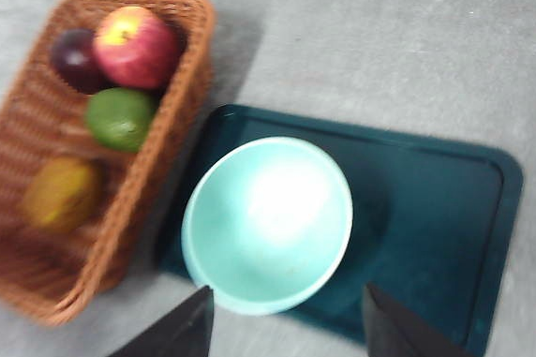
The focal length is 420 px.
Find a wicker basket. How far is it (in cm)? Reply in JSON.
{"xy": [35, 274], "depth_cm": 36.4}
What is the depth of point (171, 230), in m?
0.374
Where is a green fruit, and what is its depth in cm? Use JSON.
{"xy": [120, 118], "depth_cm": 35.5}
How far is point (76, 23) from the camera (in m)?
0.428
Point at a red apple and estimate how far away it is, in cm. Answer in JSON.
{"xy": [136, 48], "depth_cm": 35.7}
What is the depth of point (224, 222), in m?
0.330
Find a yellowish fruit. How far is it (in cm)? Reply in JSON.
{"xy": [61, 196], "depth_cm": 35.8}
